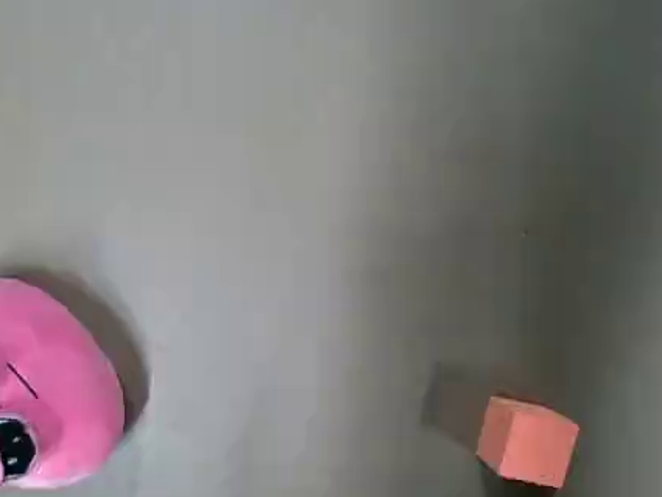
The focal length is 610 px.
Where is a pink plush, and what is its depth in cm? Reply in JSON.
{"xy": [11, 382], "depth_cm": 46.0}
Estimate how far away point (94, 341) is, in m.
0.563
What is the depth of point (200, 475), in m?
0.614
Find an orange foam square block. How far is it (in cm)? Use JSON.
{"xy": [527, 440], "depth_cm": 53.9}
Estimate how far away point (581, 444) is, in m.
0.604
